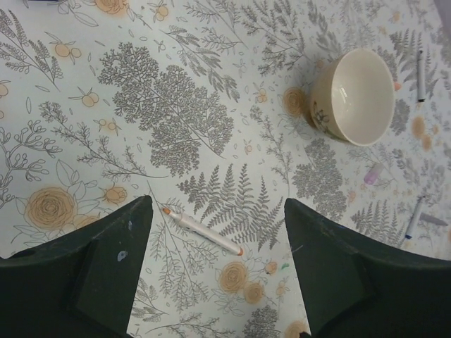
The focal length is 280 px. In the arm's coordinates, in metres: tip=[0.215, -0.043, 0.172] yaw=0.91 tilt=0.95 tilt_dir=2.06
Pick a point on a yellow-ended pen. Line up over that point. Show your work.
Yellow-ended pen: pixel (182, 218)
Where the gripper would land: (145, 183)
Gap right in the picture: about 0.036 m
Gap up in the picture: about -0.038 m
Picture right, in the arm's axes = (cos(yaw), sin(yaw)) = (cos(0.91), sin(0.91)) = (0.614, 0.790)
Picture up, in the arm's axes = (-sin(yaw), cos(yaw)) = (-0.790, 0.614)
Move = gap right * picture right + gap up * picture up = 0.036 * (0.614, 0.790) + (-0.038) * (-0.790, 0.614) = (0.052, 0.005) m
Target = tip + move = (0.215, -0.043) + (0.052, 0.005) = (0.267, -0.038) m
Distance to move = sqrt(0.052^2 + 0.005^2) = 0.052 m
Lined up before the move (within 0.02 m)? 0.052 >= 0.02, so no
